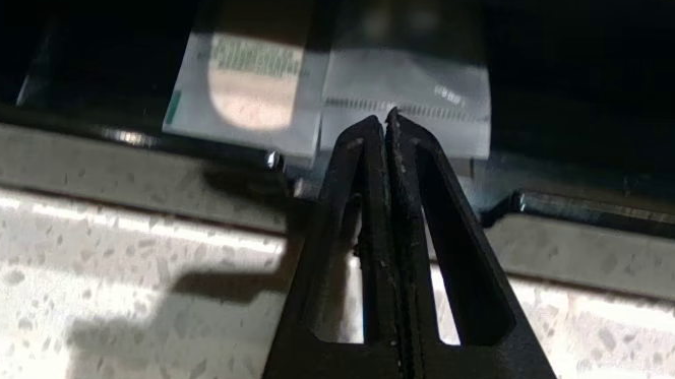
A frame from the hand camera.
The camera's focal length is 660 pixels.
Operator: closer to camera: pixel column 400, row 274 or pixel column 322, row 68?
Robot: Pixel column 400, row 274.
Operator: What's the distance from my viewpoint to pixel column 451, row 60 in cm?
Robot: Around 16.0 centimetres.
Operator: Tell me how far it is between pixel column 37, row 151 and pixel column 451, row 60. [cm]
Robot: Around 9.6 centimetres.
Operator: So how far away from us is pixel column 37, row 151 in this picture in cm?
Robot: Around 13.6 centimetres.
Operator: Pixel column 491, row 282 or pixel column 650, row 59, which one's closer?
Robot: Pixel column 491, row 282.
Operator: How far do you reckon pixel column 650, row 59 is from pixel column 400, row 274 in cm?
Robot: Around 9.5 centimetres.
Operator: Please determine how far apart pixel column 491, row 282 and pixel column 477, row 123 are. [cm]
Robot: Around 7.3 centimetres.
Operator: What's the distance to pixel column 477, row 123 from the camera position in cm?
Robot: Around 15.7 centimetres.
